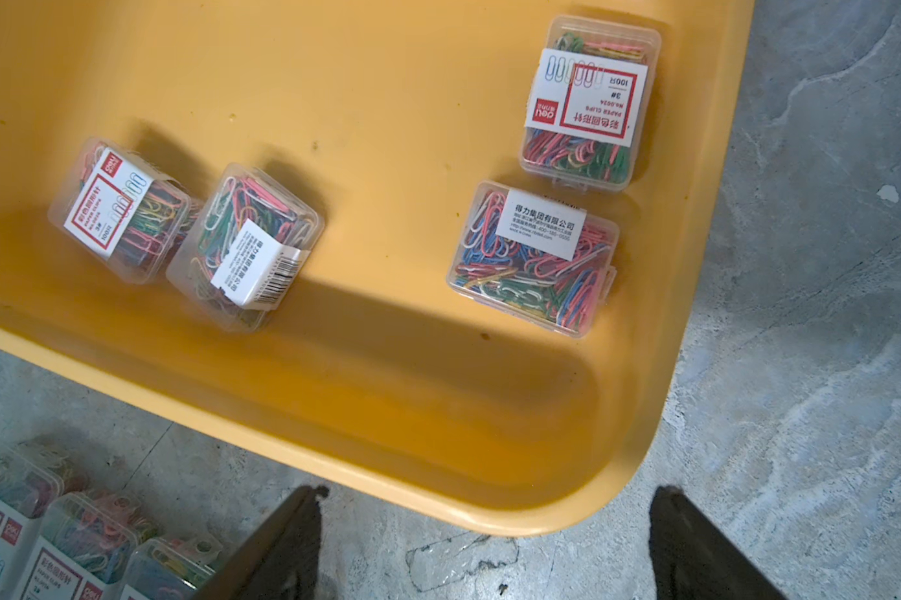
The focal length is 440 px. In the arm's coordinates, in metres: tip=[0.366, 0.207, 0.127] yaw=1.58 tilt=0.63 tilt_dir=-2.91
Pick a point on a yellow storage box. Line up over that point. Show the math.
Yellow storage box: at (317, 50)
Spot straight below the gripper: (518, 420)
Error right in the picture: about -0.114 m
Error up in the picture: about 0.184 m
Picture right, in the arm's axes = (cos(yaw), sin(yaw)) = (cos(1.58), sin(1.58)) = (-0.009, 1.000)
Picture up, in the arm's axes = (-sin(yaw), cos(yaw)) = (-1.000, -0.009)
Move = error right * picture right + error up * picture up = -0.114 * (-0.009, 1.000) + 0.184 * (-1.000, -0.009) = (-0.183, -0.116) m
New position = tip + move = (0.366, 0.207) + (-0.183, -0.116) = (0.183, 0.091) m
Distance to move = sqrt((-0.183)^2 + (-0.116)^2) = 0.217 m
Lined up already (within 0.02 m)? 0.217 >= 0.02, so no
